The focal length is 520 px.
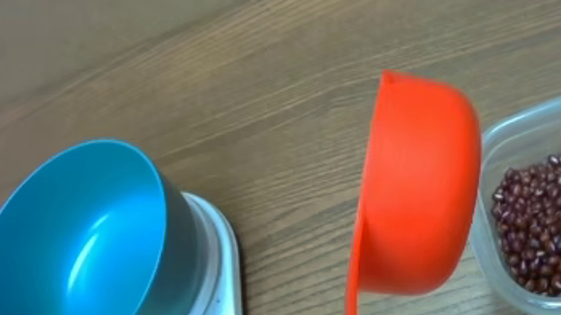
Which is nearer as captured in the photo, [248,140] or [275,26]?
[248,140]

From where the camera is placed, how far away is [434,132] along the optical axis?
120 mm

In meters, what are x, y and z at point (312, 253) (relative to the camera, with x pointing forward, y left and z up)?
(0.388, -0.025, -0.072)

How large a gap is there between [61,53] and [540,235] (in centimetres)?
54.8

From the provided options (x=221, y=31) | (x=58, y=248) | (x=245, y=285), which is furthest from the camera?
(x=221, y=31)

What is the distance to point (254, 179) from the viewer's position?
44.9 cm

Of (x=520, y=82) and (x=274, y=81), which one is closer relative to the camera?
(x=520, y=82)

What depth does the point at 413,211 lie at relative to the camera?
116mm

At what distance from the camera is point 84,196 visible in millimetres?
430

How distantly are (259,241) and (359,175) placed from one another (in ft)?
0.310

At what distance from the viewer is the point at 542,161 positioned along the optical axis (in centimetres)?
29.6

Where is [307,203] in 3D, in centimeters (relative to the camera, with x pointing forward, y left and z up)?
(41.1, -2.3, -3.6)

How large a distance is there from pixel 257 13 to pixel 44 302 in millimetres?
326

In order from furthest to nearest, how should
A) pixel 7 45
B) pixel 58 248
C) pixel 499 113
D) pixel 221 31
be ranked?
pixel 7 45
pixel 221 31
pixel 58 248
pixel 499 113

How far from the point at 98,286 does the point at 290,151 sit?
18.3cm

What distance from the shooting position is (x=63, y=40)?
0.615 m

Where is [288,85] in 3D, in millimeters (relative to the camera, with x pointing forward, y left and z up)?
(481, -9, 64)

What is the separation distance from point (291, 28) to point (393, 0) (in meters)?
0.101

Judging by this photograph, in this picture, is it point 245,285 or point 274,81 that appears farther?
point 274,81

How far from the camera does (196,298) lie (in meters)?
0.366

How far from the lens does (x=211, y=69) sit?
54.0cm

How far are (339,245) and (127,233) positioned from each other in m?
0.167

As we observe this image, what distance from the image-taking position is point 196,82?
0.543m
